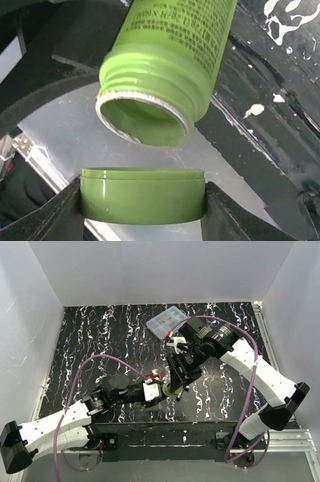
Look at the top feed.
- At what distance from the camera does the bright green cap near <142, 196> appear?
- 0.114m.
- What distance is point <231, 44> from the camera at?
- 0.384m.
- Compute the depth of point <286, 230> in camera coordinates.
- 0.460m.
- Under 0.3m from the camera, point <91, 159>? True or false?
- False.
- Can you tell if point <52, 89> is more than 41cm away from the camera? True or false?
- False.
